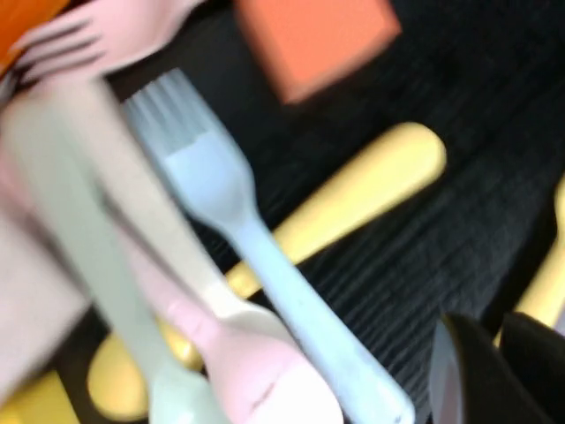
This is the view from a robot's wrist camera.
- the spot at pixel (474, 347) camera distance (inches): 3.7
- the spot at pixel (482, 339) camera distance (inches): 3.8
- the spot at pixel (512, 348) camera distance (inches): 4.2
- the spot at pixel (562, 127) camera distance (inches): 8.7
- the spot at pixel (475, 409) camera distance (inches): 3.0
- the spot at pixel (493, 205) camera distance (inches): 8.6
